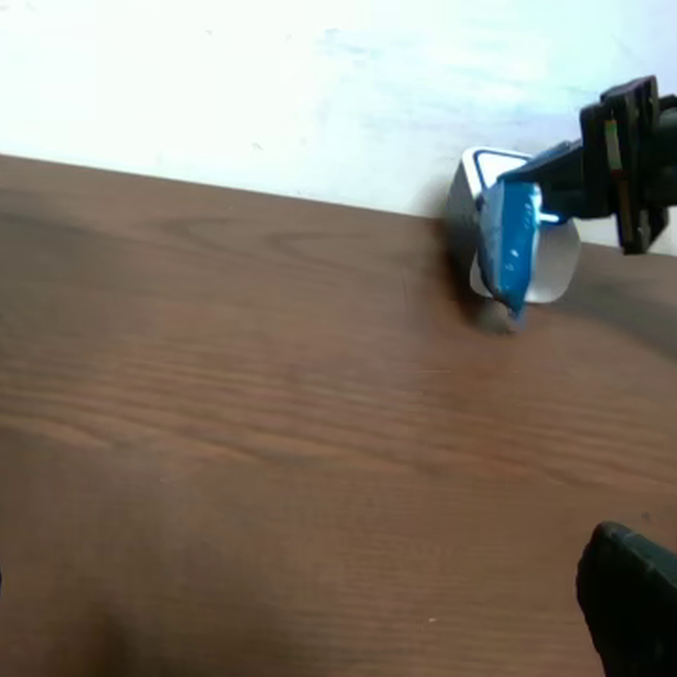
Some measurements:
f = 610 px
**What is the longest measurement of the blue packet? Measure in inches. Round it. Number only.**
4

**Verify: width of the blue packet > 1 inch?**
yes

